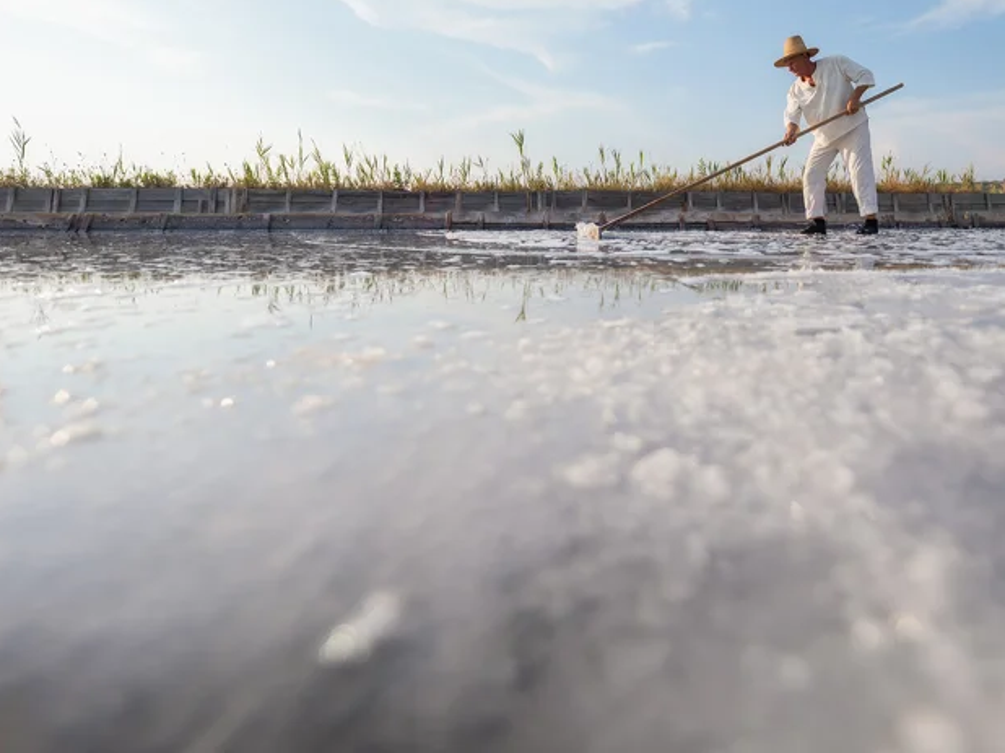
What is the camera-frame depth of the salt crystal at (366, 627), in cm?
65.9
